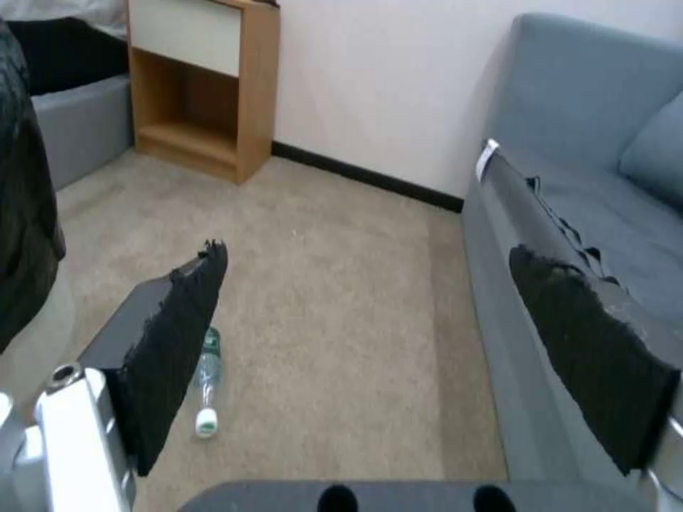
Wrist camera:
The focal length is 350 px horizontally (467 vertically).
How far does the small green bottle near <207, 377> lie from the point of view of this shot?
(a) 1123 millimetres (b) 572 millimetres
(b)
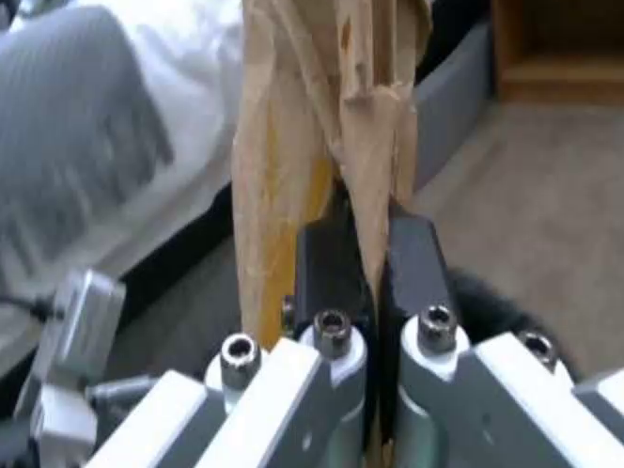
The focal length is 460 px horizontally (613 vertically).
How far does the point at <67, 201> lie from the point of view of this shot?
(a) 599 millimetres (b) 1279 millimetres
(a)
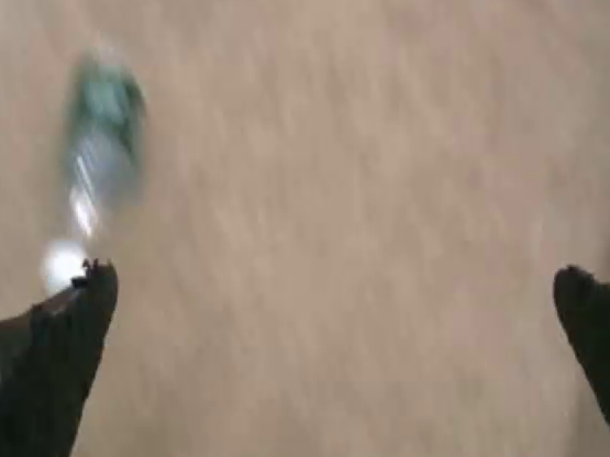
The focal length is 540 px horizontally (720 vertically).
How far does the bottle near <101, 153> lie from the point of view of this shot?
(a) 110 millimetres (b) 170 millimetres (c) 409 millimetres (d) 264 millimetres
(c)
